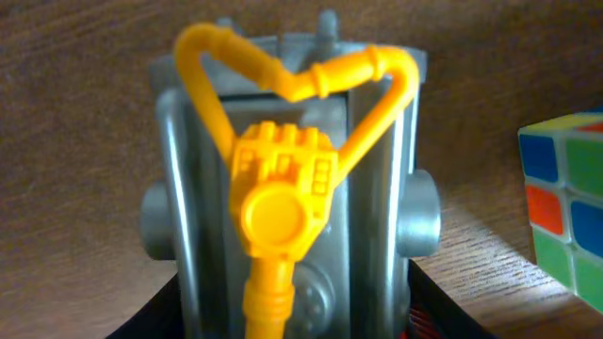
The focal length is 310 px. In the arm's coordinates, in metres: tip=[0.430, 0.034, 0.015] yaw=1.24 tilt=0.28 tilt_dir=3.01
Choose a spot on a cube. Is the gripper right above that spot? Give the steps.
Cube: at (562, 140)
Going straight down, the gripper lands at: (304, 246)
Offset right in the picture ≈ 0.076 m
Offset up in the picture ≈ 0.044 m
Picture right, in the arm's axes = (cos(yaw), sin(yaw)) = (cos(1.24), sin(1.24)) = (0.325, 0.946)
Picture up, in the arm's axes = (-sin(yaw), cos(yaw)) = (-0.946, 0.325)
Move = offset right × picture right + offset up × picture up = 0.076 × (0.325, 0.946) + 0.044 × (-0.946, 0.325) = (-0.017, 0.086) m
Target = tip + move = (0.430, 0.034) + (-0.017, 0.086) = (0.413, 0.120) m
Distance to move = √((-0.017)² + 0.086²) = 0.088 m
Lined up (within 0.02 m)? 0.088 ≥ 0.02, so no
